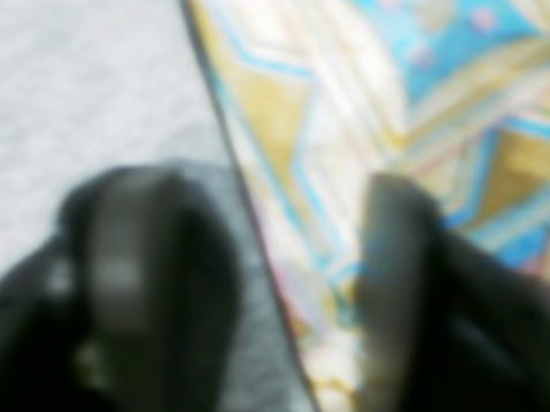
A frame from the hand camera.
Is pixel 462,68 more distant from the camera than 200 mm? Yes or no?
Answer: No.
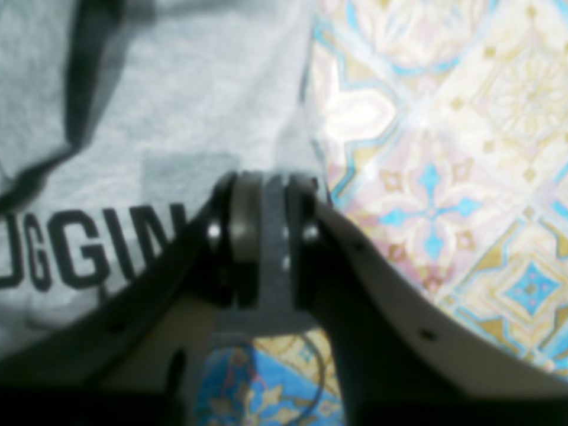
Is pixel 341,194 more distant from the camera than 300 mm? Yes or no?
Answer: No.
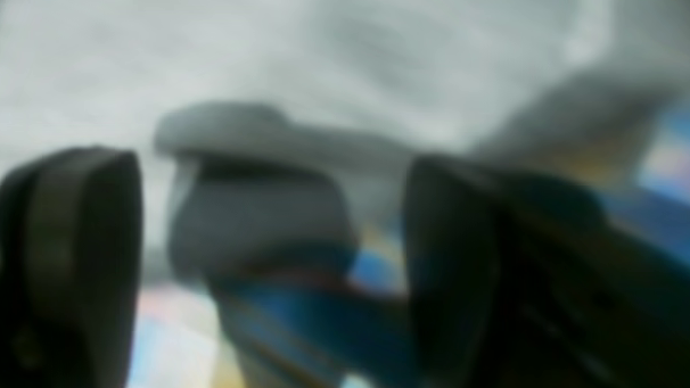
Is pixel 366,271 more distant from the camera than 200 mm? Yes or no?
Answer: No.
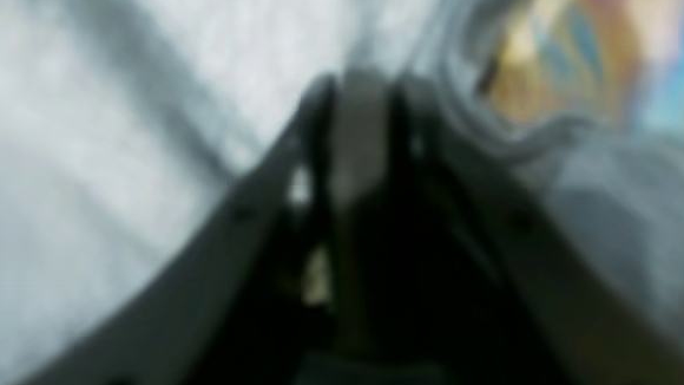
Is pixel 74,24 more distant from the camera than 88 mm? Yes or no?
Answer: Yes.
